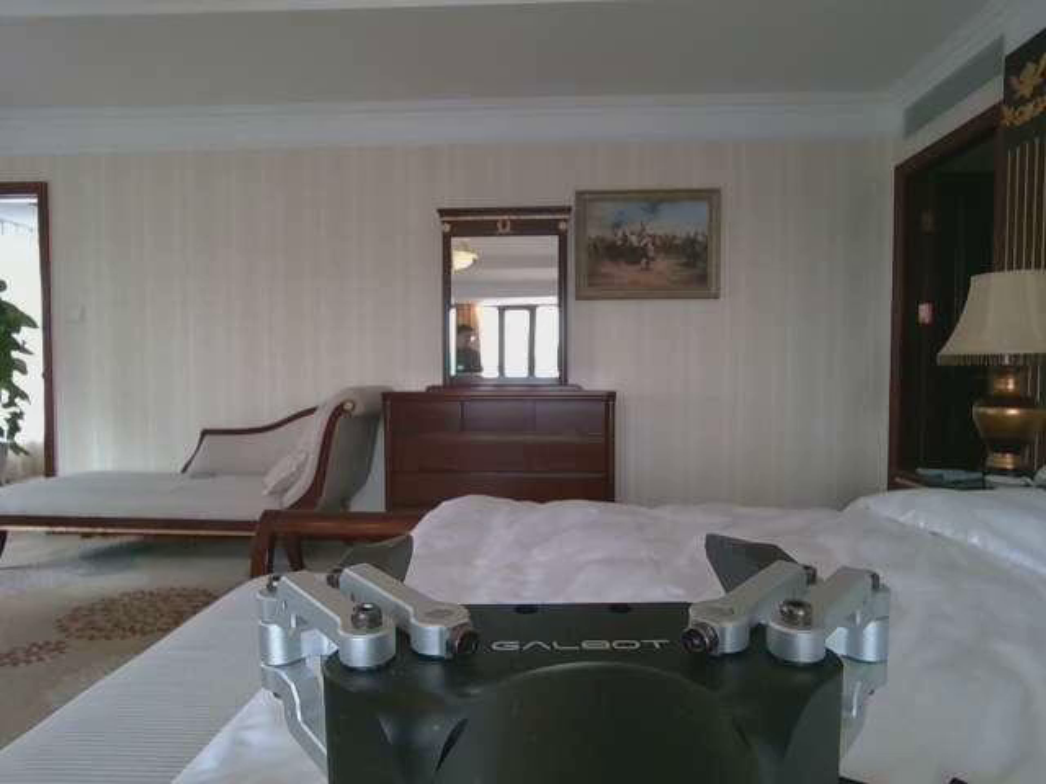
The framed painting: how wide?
0.79 metres

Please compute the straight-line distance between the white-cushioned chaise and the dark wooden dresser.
1.71 metres

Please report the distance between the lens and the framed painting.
3.57 metres

